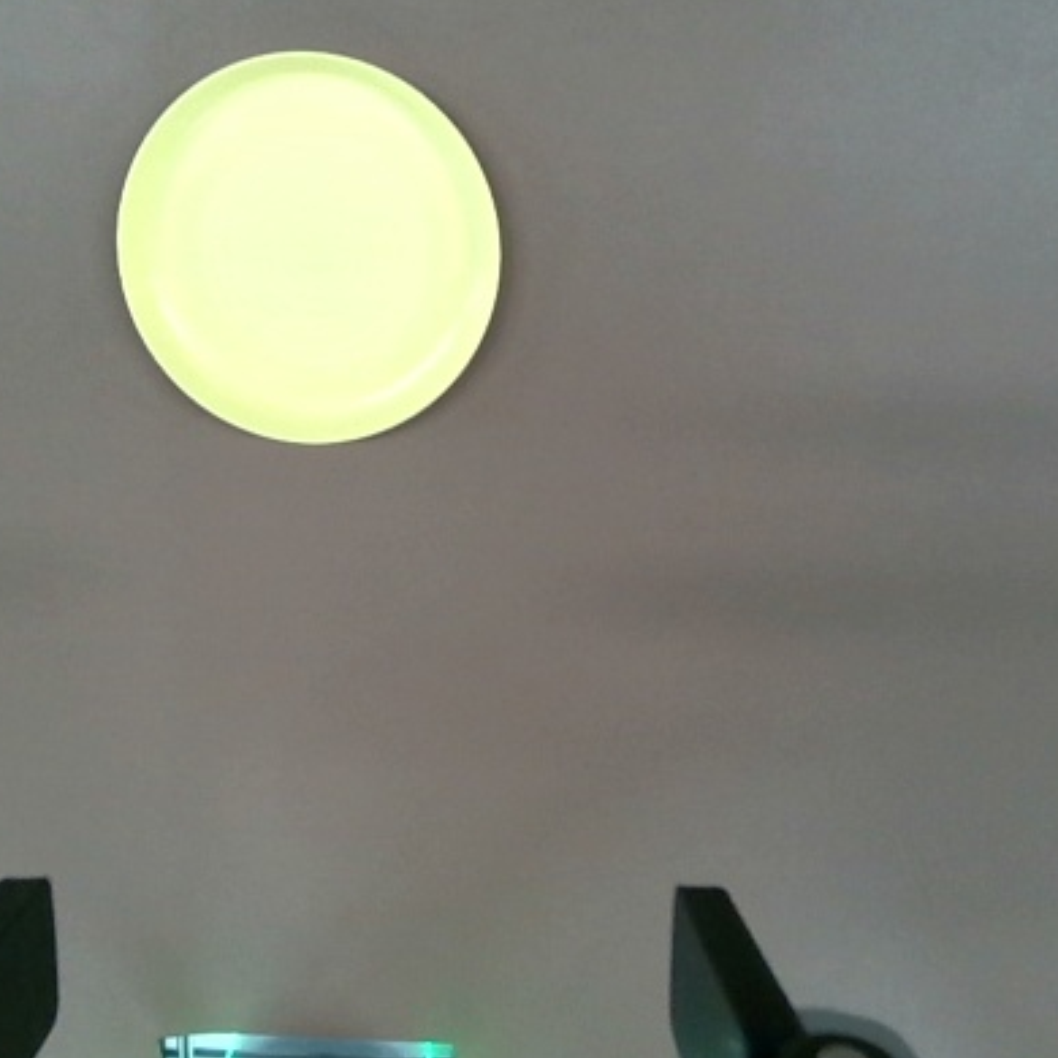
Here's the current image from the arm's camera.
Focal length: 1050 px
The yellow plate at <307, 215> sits 51.3 cm from the camera.
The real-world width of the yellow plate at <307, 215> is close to 18.4 cm.
